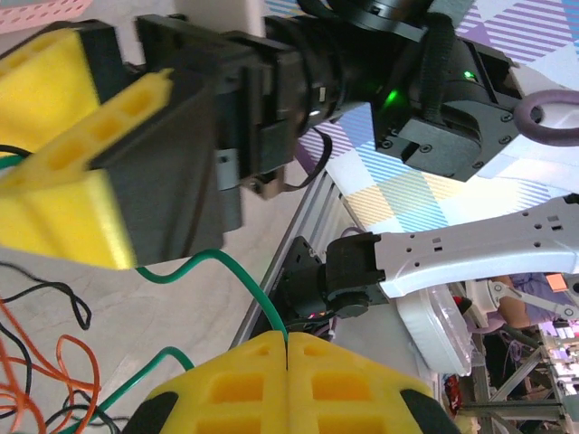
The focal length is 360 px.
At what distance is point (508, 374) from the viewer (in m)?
2.91

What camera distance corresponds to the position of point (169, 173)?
97 mm

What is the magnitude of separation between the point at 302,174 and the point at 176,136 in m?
0.56

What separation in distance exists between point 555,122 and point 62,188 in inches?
9.82

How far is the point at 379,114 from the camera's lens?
20.3 cm

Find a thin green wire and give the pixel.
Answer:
[223, 258]

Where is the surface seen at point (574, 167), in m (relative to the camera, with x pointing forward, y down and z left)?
(0.228, -0.033, -0.188)

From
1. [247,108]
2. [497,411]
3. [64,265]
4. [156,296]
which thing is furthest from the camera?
[497,411]

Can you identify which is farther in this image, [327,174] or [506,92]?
[327,174]

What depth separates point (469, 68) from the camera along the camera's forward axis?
197mm

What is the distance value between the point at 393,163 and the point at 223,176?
1.991 feet

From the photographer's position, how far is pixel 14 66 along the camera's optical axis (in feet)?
0.42

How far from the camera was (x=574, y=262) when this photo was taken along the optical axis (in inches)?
12.54

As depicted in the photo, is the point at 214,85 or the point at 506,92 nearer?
the point at 214,85

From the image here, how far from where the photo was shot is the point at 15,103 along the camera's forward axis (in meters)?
0.13

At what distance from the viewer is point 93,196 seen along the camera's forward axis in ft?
0.28

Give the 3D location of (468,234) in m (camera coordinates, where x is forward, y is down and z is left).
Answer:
(0.370, 0.017, -0.193)
